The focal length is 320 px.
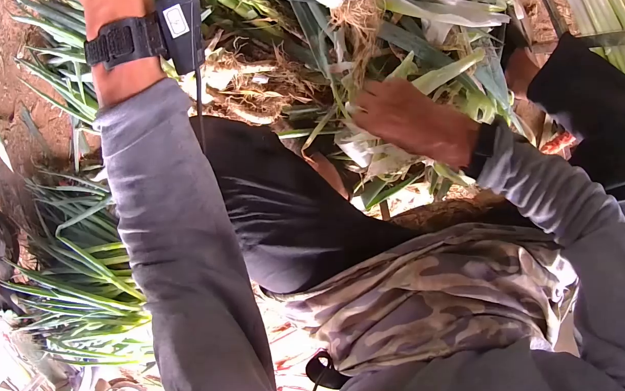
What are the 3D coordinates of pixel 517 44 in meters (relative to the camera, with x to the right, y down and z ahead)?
(0.455, -0.319, 0.526)

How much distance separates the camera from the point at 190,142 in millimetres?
262

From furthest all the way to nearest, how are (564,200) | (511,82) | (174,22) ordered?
(511,82) → (564,200) → (174,22)

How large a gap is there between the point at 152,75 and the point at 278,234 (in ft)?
0.690

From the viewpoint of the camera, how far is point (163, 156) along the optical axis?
237 mm

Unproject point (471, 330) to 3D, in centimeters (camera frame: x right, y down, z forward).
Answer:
(17.7, 15.8, 30.2)

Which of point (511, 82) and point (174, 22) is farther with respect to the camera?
point (511, 82)

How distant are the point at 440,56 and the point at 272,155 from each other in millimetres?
366

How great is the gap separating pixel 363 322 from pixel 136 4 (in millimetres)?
415

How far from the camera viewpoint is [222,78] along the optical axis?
59.2 cm

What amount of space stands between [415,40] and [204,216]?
1.550 ft

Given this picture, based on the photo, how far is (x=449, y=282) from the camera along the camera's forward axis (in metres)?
0.325

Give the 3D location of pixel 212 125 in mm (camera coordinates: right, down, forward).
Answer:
(-111, -76, 330)

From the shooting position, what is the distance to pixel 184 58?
22.0 centimetres

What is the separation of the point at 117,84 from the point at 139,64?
0.023 metres

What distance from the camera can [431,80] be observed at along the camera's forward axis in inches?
18.94

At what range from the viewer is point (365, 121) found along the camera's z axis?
39.9 centimetres

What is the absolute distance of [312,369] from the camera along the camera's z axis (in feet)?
1.320

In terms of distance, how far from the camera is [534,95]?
499 mm

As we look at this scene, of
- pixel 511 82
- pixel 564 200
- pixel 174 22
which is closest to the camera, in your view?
pixel 174 22

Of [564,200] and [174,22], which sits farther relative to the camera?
[564,200]

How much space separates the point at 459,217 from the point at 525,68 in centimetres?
38.6
